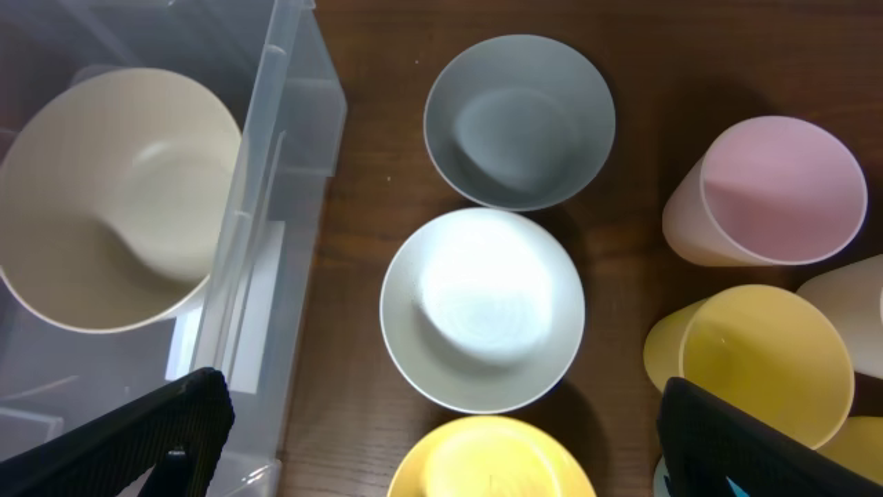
Could you estimate how far the pink cup is from the gripper's fingertips in each direction? Please give signed x, y, z in centimetres, where the axes are x right, y down, z forward.
(20.3, -6.0, 17.8)
